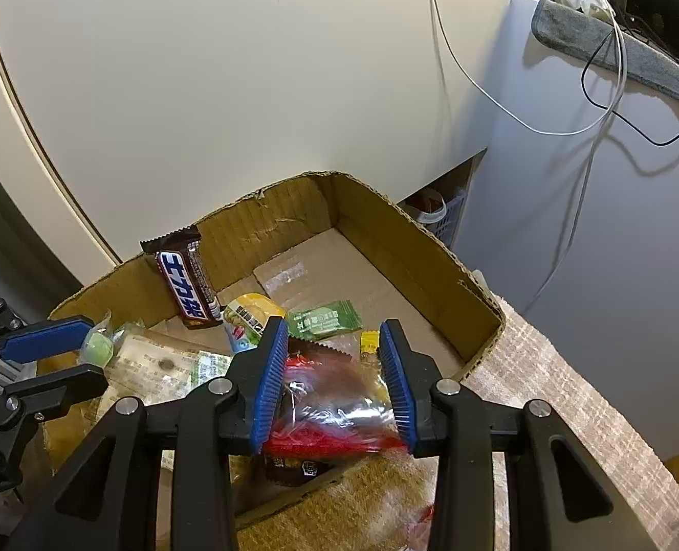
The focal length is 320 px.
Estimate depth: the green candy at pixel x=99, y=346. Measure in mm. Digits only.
111

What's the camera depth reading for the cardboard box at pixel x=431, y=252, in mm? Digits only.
175

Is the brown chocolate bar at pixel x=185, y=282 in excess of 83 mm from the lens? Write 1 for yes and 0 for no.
1

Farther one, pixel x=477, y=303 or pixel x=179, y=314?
pixel x=179, y=314

